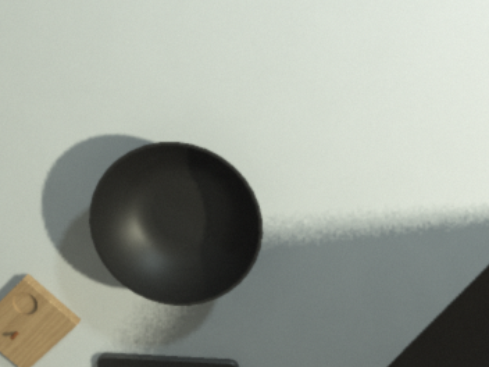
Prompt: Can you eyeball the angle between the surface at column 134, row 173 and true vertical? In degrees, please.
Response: 40

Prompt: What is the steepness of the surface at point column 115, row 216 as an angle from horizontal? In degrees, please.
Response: 51

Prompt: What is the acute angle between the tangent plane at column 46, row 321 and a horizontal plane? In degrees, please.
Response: 0

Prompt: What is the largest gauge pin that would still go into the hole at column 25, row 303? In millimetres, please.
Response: 26

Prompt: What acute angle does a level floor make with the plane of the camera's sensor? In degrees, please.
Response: 16

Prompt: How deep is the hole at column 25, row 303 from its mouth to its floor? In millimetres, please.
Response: 4

